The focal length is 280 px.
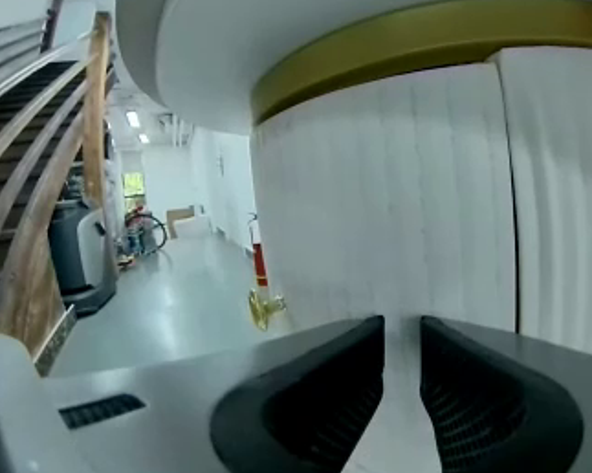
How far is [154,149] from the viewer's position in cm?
668.0

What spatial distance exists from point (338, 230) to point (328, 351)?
0.170ft

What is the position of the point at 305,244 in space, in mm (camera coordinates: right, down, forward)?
(4, 4, 139)

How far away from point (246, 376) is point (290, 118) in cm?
10.9

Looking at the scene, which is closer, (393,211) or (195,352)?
(393,211)

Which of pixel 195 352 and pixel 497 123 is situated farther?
pixel 195 352

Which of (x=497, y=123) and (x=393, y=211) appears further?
(x=393, y=211)

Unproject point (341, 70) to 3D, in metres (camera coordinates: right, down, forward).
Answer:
(0.016, -0.071, 0.106)

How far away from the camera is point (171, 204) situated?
666.1 cm

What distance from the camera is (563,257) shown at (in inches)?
2.66

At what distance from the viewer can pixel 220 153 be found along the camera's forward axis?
315.5cm

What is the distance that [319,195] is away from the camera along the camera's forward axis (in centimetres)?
12.4

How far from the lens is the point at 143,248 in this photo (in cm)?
322.5

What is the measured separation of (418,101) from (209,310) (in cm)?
174.3

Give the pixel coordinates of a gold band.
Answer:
(437,33)

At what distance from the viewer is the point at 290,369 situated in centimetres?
8.1

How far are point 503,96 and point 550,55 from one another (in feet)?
0.080

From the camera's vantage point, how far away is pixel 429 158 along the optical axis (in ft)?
0.287
